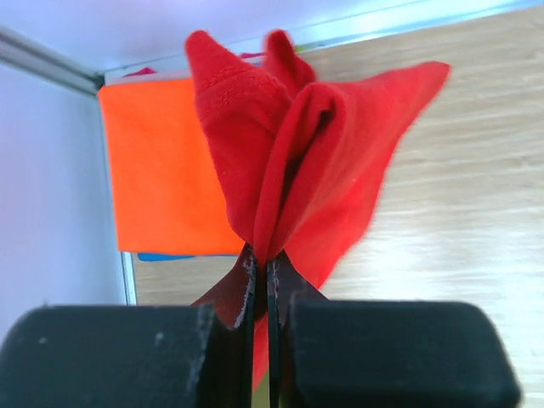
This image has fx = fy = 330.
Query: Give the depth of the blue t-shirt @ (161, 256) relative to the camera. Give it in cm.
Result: 40.6 cm
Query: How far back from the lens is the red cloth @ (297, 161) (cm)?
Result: 13.7 cm
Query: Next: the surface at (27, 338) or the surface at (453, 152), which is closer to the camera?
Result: The surface at (27, 338)
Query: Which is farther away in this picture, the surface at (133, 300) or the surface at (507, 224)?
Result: The surface at (133, 300)
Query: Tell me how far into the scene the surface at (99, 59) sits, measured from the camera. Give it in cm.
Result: 44.5 cm
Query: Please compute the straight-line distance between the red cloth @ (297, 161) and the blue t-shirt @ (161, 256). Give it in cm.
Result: 31.5 cm
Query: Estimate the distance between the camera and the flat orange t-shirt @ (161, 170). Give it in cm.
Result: 38.8 cm
